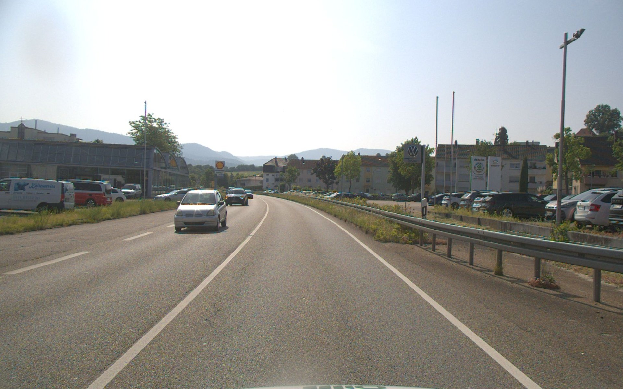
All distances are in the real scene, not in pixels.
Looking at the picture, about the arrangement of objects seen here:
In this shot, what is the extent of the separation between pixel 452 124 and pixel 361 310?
31093 mm

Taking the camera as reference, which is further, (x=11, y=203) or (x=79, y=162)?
(x=79, y=162)

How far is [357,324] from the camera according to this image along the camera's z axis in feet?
20.1

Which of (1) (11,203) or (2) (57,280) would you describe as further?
(1) (11,203)

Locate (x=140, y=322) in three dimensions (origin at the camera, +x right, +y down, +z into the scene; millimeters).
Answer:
(-2064, 1458, 6134)

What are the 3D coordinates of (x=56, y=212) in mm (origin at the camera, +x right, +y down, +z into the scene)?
(-12724, 1004, 25661)

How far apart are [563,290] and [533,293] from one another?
2.74 ft

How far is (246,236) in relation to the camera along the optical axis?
18.0 metres

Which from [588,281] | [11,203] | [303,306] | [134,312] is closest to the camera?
[134,312]

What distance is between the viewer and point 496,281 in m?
9.38

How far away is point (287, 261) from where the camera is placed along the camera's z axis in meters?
11.6

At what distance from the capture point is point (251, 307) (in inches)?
272

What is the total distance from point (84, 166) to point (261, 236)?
5860cm

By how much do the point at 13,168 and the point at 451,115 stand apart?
58.6m

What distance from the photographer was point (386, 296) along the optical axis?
7733 millimetres

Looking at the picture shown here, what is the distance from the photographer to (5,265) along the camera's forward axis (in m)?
10.9

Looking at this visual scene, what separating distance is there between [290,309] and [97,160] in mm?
69026

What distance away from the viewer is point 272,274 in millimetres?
9771

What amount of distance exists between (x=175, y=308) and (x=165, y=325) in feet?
2.83

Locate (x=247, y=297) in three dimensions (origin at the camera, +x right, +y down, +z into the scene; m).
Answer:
(-1.00, 1.47, 7.57)

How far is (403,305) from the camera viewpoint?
716 cm

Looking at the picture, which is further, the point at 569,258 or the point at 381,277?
the point at 381,277

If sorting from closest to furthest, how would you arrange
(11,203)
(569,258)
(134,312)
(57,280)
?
(134,312)
(569,258)
(57,280)
(11,203)
